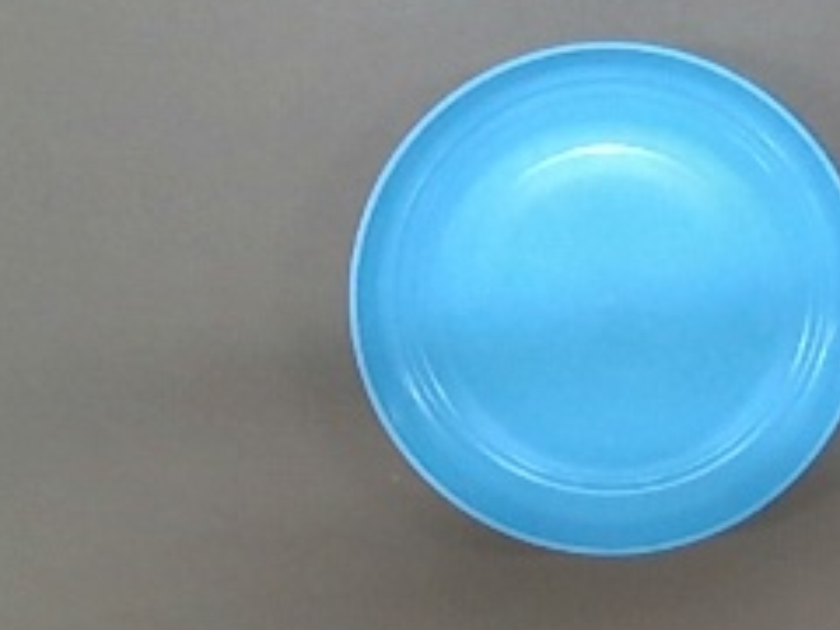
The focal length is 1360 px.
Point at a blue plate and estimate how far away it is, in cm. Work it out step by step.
Location: (610, 299)
Edge pixels: (610, 43), (610, 554)
Apparent size = 554 - 43 = 511 px
True size ~ 19.5 cm
Depth = focal length * true size / apparent size = 1360 * 19.5 / 511 = 51.9 cm
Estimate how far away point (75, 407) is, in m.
0.54
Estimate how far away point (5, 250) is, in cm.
53.2
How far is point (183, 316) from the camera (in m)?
0.54
